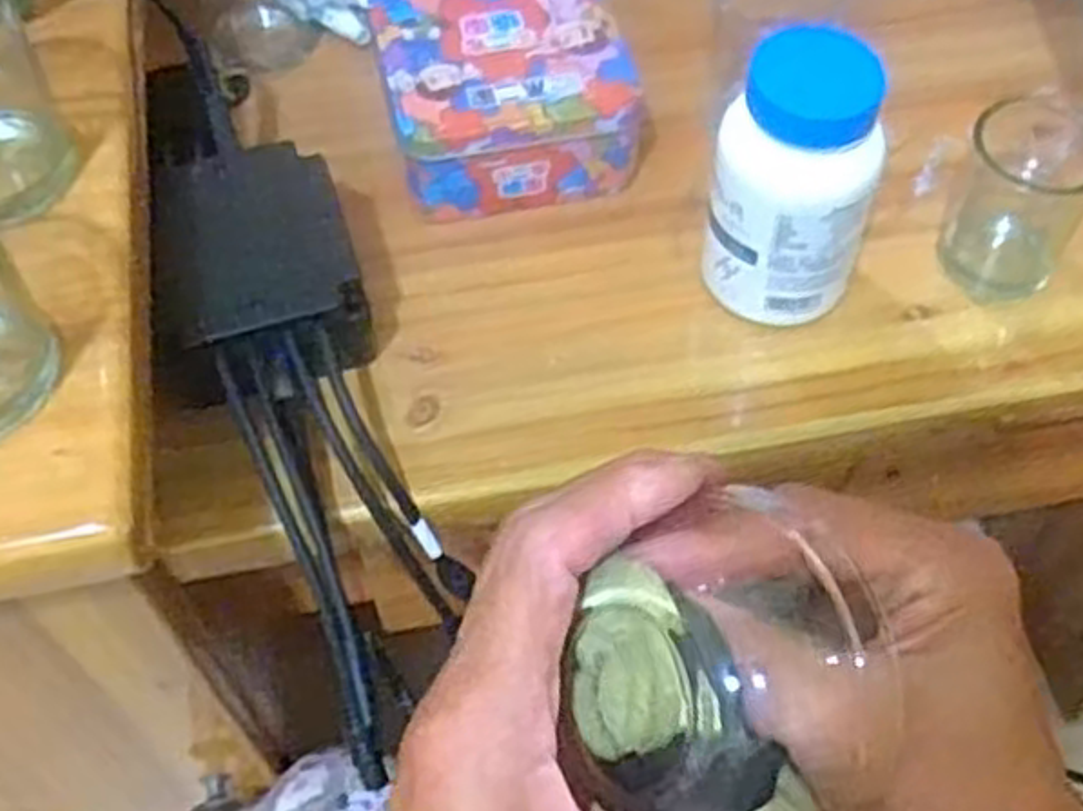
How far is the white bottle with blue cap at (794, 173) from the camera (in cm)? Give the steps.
Endpoints: (835, 27), (752, 322)
Real size ≈ 11.2 cm
Apparent size = √((835 − 752)² + (322 − 27)²) = 306 px
Focal length ≈ 1180 px
Distance from the camera = focal length × real size ÷ apparent size = 1180 × 11.2 ÷ 306 = 43.2 cm
